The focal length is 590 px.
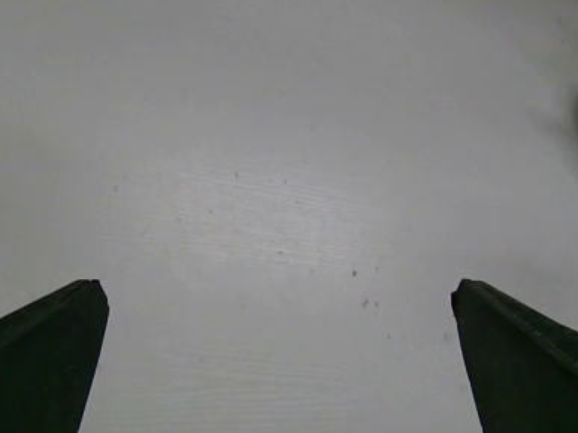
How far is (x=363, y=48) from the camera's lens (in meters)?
0.579

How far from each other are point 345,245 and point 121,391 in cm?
21.8

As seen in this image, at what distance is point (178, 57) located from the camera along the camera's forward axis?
0.490m

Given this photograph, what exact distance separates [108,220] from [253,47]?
0.207m

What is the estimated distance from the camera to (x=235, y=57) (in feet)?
1.687

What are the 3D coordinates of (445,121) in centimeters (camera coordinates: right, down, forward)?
(16.2, -9.8, 60.0)

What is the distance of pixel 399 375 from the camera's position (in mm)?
494

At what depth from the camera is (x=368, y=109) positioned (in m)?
0.560

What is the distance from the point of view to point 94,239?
16.58 inches

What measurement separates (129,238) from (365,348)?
212mm

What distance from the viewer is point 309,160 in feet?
1.694

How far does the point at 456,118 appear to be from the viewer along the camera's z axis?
60.8 cm

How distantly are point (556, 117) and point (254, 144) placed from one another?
39.2cm

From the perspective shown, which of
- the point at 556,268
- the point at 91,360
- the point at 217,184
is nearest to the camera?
the point at 91,360

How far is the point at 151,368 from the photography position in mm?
412

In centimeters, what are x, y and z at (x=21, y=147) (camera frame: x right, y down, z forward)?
(-18.9, -4.9, 41.8)

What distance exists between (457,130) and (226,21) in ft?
0.849

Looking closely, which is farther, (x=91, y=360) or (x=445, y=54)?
(x=445, y=54)

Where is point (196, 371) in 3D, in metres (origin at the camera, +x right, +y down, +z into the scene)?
(-0.067, 0.112, 0.424)

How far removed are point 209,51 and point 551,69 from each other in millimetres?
433

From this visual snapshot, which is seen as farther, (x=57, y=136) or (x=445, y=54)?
(x=445, y=54)

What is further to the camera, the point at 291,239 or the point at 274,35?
the point at 274,35

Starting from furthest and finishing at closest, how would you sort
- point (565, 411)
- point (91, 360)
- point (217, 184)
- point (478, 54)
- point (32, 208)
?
point (478, 54), point (217, 184), point (32, 208), point (91, 360), point (565, 411)
